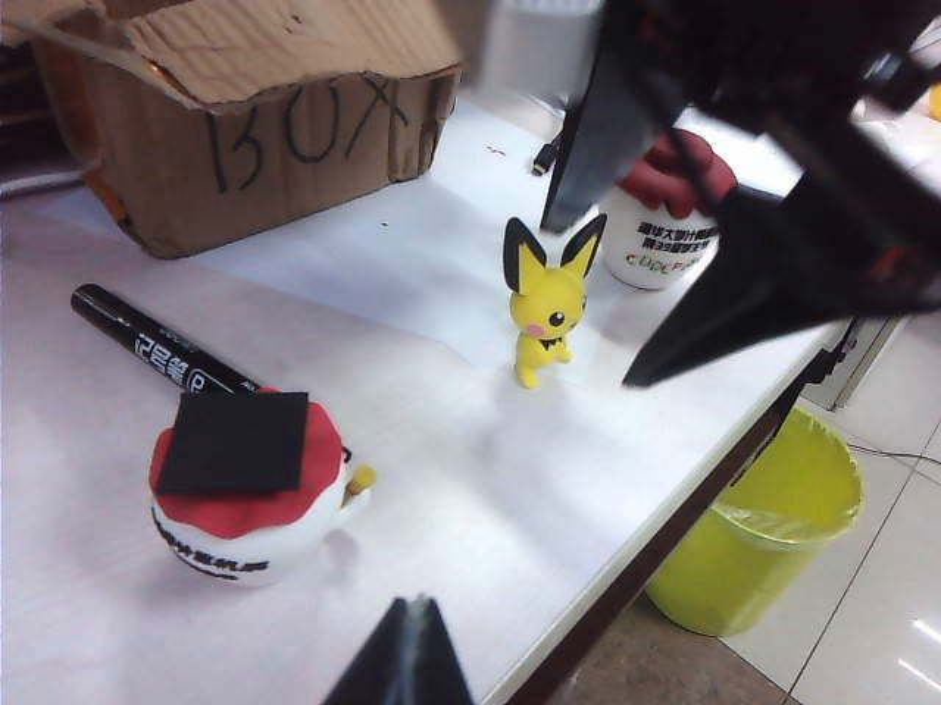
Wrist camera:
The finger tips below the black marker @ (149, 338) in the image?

Yes

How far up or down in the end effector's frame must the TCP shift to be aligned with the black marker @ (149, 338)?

Down by 1.7 inches

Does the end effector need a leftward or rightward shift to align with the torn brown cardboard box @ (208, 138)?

Left

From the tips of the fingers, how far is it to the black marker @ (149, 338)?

Approximately 8.5 inches

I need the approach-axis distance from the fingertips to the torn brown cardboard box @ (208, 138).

Approximately 9.5 inches

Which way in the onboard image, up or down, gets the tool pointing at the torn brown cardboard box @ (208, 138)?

Up

